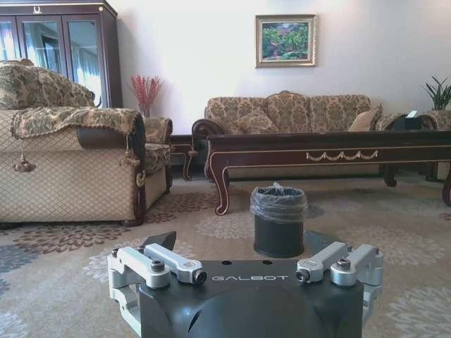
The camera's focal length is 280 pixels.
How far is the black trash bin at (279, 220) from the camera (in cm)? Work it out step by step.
Real size ≈ 20.6 cm
Opposite edges: (254, 220), (303, 220)
Size in the image = 303 − 254 = 49 px
Depth = focal length × real size ÷ size in the image = 280 × 20.6 ÷ 49 = 117.7 cm
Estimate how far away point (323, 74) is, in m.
3.69
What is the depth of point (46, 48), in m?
3.27
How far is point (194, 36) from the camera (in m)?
3.61
